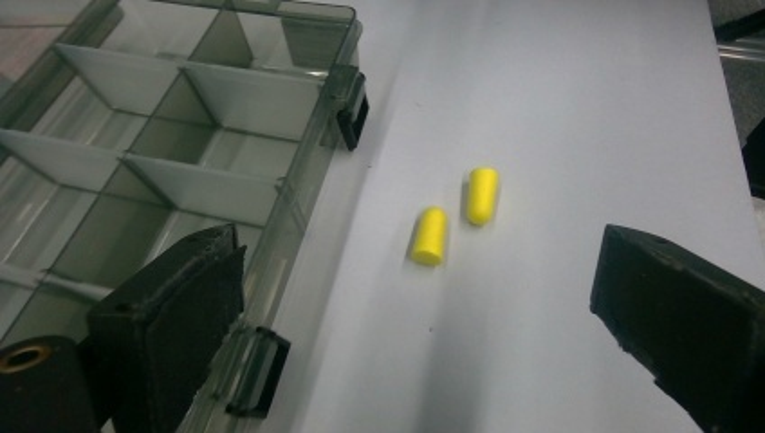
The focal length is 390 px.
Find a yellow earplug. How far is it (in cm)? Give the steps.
Location: (428, 246)
Opposite edges: (424, 264), (438, 208)
Size in pixels = √((438 - 424)² + (264 - 208)²) = 58 px
Actual size ≈ 2.5 cm
Distance = focal length · actual size / size in pixels = 390 · 2.5 / 58 = 16.8 cm
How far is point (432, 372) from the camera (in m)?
0.147
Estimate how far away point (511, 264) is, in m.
0.165
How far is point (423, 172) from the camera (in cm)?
18.7
